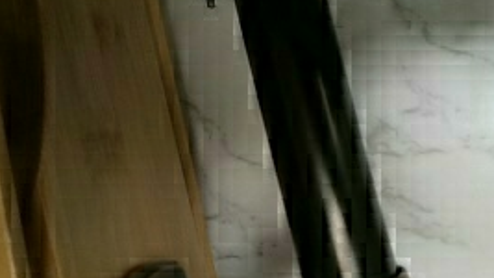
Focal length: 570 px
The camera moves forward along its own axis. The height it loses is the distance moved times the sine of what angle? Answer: About 80 deg.
